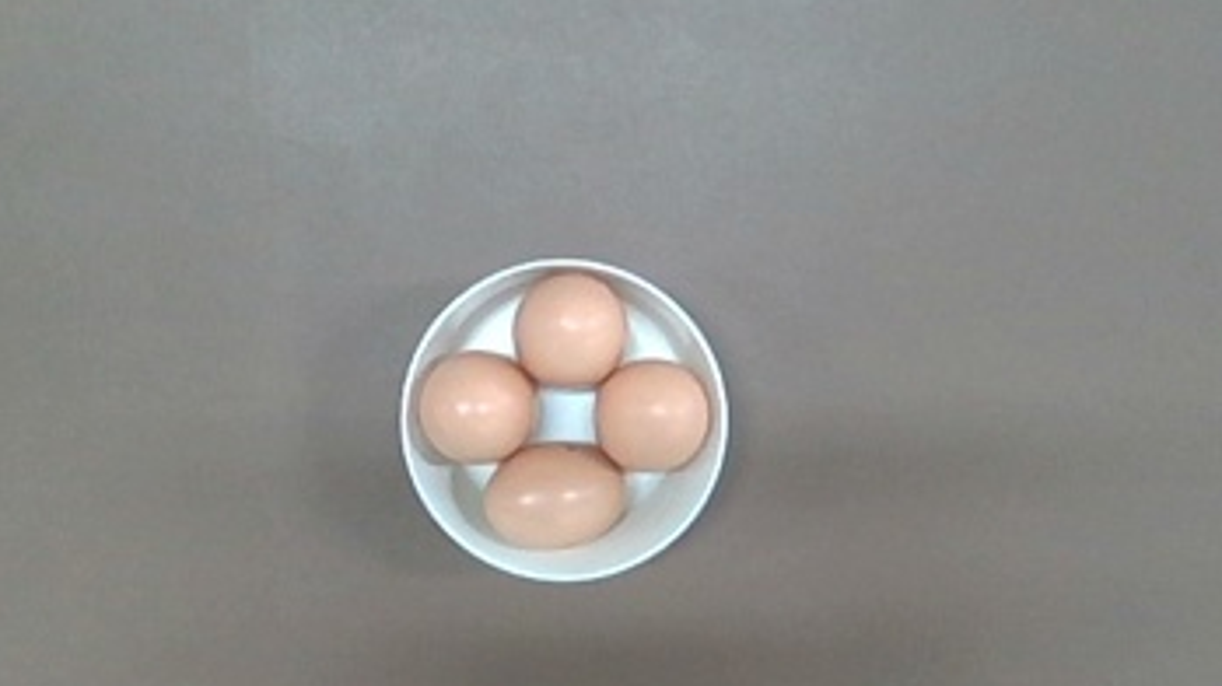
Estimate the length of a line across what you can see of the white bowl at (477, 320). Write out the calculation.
Real size ~ 12.1 cm
Opposite edges: (400, 420), (726, 420)
Apparent size = 726 - 400 = 326 px
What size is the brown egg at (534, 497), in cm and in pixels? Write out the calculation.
Real size ~ 5.3 cm
Opposite edges: (484, 497), (625, 497)
Apparent size = 625 - 484 = 141 px
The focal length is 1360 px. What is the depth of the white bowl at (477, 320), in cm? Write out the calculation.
Distance from the camera = focal length * real size / apparent size = 1360 * 12.1 / 326 = 50.5 cm
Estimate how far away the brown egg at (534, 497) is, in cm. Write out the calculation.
Distance from the camera = focal length * real size / apparent size = 1360 * 5.3 / 141 = 51.1 cm
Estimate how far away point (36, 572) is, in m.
0.565
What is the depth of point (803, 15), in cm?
50.6
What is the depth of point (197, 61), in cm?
51.8
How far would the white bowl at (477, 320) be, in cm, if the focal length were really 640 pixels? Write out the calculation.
Distance from the camera = focal length * real size / apparent size = 640 * 12.1 / 326 = 23.8 cm
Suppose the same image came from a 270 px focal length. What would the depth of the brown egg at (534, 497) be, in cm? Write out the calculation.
Distance from the camera = focal length * real size / apparent size = 270 * 5.3 / 141 = 10.1 cm
